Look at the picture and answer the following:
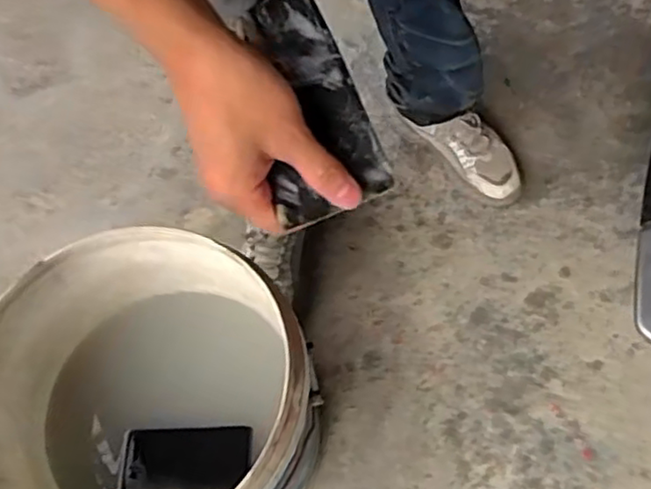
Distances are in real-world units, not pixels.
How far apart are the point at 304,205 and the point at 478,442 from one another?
610mm

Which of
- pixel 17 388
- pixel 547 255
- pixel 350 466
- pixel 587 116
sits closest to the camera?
pixel 17 388

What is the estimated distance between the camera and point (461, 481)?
2.824 feet

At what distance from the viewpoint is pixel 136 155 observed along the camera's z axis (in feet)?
3.728

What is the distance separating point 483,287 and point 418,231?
0.141 metres

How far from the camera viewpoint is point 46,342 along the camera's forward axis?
73.8 cm

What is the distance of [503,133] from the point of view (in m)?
1.076

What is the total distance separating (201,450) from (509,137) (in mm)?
695

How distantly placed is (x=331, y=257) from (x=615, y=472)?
520 mm

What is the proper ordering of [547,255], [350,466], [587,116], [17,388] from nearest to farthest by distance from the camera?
[17,388] < [350,466] < [547,255] < [587,116]

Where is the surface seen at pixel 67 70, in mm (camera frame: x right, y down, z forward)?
(-446, -301, 1227)

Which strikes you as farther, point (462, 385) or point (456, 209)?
point (456, 209)

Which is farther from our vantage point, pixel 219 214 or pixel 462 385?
pixel 219 214

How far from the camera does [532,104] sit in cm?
110.7

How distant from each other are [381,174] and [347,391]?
1.900 feet

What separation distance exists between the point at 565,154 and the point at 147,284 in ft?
2.279

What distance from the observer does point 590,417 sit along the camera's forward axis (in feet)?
2.864

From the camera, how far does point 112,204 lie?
109.9cm

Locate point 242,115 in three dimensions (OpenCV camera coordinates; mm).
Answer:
(-43, -68, 359)

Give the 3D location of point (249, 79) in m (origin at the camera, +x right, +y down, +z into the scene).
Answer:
(-0.038, -0.085, 0.354)

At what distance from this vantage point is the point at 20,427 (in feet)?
2.257

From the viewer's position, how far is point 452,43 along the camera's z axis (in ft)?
2.825
